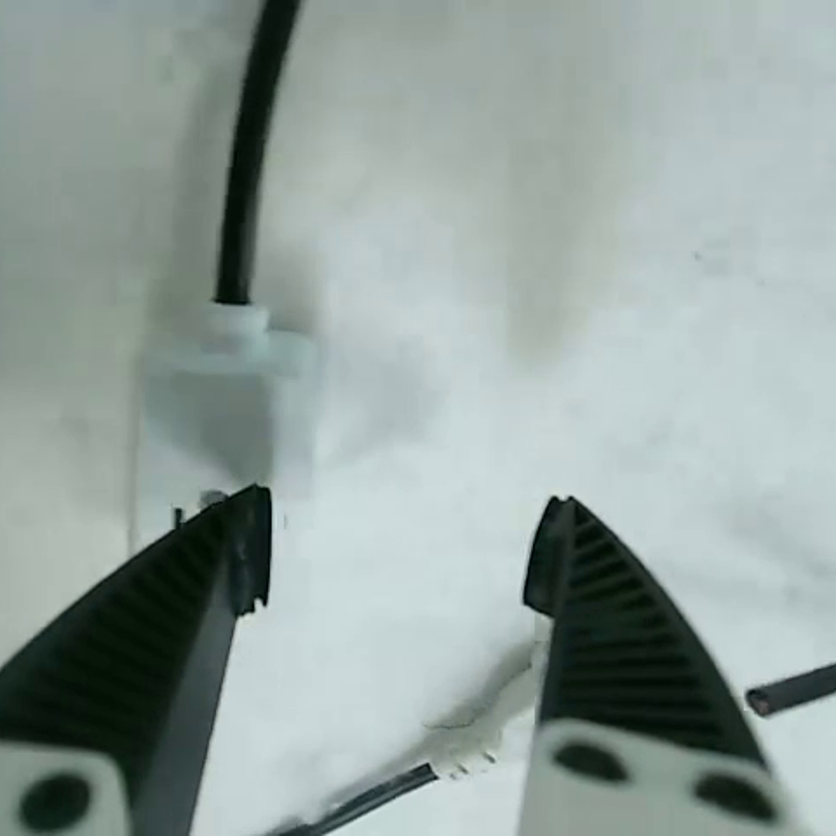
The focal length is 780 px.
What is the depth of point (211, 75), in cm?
11.7
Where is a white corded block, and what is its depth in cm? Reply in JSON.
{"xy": [229, 384], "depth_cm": 14.1}
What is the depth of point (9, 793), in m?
0.072
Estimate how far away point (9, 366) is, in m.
0.141
